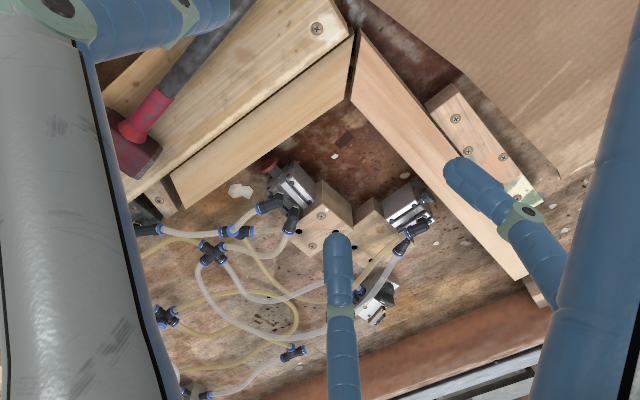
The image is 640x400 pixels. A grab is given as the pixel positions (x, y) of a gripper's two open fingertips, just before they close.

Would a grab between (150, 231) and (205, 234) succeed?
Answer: No

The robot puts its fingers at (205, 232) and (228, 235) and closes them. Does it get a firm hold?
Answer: No

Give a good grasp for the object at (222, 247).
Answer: [[194, 240], [239, 243]]

